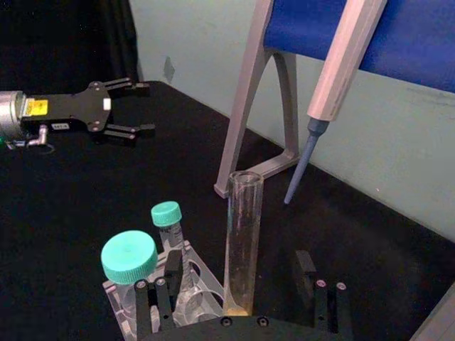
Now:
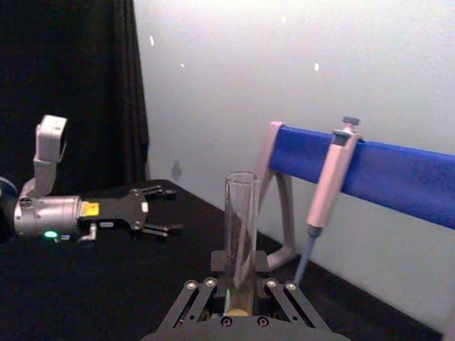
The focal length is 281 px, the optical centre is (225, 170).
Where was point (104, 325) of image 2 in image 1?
[76, 235]
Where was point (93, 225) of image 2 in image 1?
[43, 127]
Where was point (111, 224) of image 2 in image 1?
[67, 125]
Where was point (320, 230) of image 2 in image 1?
[326, 125]
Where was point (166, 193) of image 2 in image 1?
[136, 87]
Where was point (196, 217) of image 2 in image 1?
[188, 119]
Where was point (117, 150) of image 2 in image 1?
[101, 47]
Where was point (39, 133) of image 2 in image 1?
out of view
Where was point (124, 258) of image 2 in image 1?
[104, 165]
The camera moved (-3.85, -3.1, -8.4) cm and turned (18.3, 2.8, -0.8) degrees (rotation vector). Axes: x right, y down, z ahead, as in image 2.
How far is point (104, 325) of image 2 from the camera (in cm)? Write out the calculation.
Match in image 1: (76, 235)
Lens distortion: small
Without the rotation = (76, 235) rotated by (-18.3, -2.8, 0.8) degrees = (33, 342)
Parallax in x = 33 - 104 = -71 px
Pixels from centre = 33 - 225 = -192 px
Depth = (focal length × move right - pixels from centre × move ahead) / parallax = (281 × (-3.85) - (-192) × (-8.4)) / (-71) = (-1081.85 - 1612.8) / (-71) = -2694.65 / (-71) = 38.0 cm
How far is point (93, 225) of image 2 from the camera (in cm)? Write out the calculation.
Match in image 1: (43, 127)
Lens distortion: small
Without the rotation = (43, 127) rotated by (-18.3, -2.8, 0.8) degrees = (23, 215)
Parallax in x = 23 - 93 = -70 px
Pixels from centre = 23 - 225 = -202 px
Depth = (focal length × move right - pixels from centre × move ahead) / parallax = (281 × (-3.85) - (-202) × (-8.4)) / (-70) = (-1081.85 - 1696.8) / (-70) = -2778.65 / (-70) = 39.7 cm
